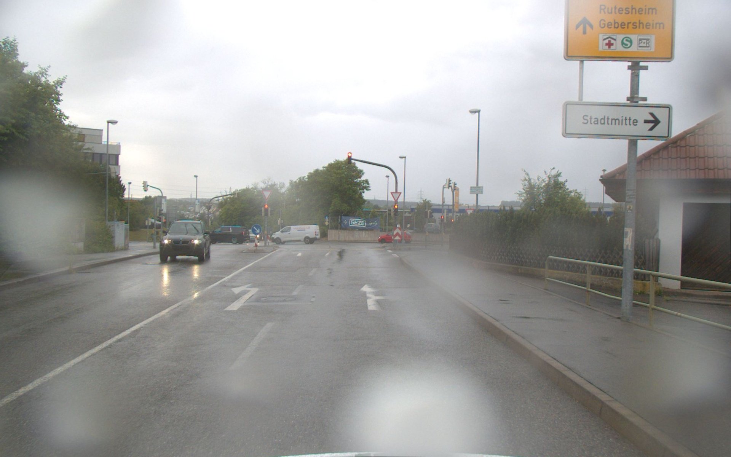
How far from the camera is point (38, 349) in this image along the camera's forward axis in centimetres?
757

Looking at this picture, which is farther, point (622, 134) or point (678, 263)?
point (678, 263)

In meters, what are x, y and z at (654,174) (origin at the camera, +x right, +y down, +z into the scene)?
(7.21, -1.21, 15.66)

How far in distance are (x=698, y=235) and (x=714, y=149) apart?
209cm

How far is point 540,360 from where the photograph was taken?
6645mm

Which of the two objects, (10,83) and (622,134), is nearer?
(622,134)

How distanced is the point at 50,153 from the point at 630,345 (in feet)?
88.1

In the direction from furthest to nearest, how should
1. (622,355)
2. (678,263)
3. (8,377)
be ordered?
1. (678,263)
2. (622,355)
3. (8,377)

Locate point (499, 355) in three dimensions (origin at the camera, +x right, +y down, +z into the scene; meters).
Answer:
(1.53, 1.49, 7.36)

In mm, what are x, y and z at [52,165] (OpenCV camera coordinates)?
(-16416, -2935, 31621)

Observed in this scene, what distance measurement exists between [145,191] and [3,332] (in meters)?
59.5

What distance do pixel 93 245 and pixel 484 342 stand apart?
2760 cm

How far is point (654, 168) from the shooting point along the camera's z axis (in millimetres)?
15753

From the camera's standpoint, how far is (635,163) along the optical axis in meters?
15.9

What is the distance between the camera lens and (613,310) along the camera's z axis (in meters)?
10.9

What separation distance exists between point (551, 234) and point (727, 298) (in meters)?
4.48

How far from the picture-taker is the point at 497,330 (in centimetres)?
880

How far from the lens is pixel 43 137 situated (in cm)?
2695

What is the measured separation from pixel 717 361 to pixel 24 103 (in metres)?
28.1

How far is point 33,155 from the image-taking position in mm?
27090

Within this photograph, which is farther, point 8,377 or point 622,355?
point 622,355

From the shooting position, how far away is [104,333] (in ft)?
28.2

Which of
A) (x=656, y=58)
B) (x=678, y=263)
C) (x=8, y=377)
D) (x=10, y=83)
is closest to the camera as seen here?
(x=8, y=377)
